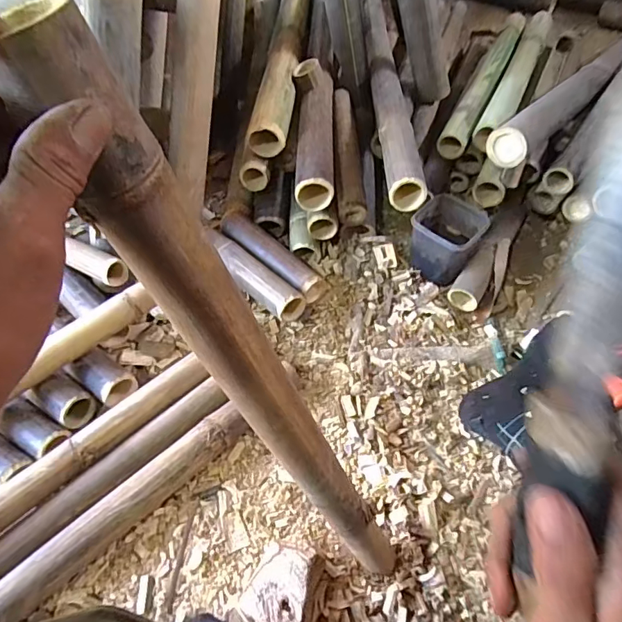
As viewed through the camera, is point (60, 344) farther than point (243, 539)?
Yes

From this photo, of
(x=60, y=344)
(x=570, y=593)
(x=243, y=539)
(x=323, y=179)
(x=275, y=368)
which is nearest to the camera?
(x=570, y=593)

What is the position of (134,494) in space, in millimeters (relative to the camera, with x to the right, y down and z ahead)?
(-229, 239, 628)

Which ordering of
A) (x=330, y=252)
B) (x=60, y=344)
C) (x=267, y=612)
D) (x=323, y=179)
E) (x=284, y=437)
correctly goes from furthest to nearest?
(x=330, y=252), (x=323, y=179), (x=60, y=344), (x=267, y=612), (x=284, y=437)

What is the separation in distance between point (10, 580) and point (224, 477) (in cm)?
27.6

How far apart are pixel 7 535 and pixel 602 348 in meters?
0.697

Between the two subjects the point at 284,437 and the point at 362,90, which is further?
the point at 362,90

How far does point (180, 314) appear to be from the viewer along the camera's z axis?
28.0 cm

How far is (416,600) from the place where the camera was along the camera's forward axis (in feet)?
1.949

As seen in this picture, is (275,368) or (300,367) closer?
(275,368)

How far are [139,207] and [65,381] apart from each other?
608 millimetres

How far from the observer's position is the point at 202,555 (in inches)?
24.97

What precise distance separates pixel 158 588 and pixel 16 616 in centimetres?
15.7

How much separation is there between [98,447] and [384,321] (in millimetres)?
494

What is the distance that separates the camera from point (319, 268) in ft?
3.030

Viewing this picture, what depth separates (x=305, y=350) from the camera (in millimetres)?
828

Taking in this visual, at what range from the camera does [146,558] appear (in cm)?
63.1

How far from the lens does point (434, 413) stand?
753mm

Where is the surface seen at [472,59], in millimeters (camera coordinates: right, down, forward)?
(457, -713, 1369)

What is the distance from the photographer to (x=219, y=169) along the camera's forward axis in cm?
115.5

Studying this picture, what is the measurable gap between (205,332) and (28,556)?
1.685 ft

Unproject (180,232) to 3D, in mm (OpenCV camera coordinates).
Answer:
(-68, -41, 251)

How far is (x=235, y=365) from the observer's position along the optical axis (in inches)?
12.38
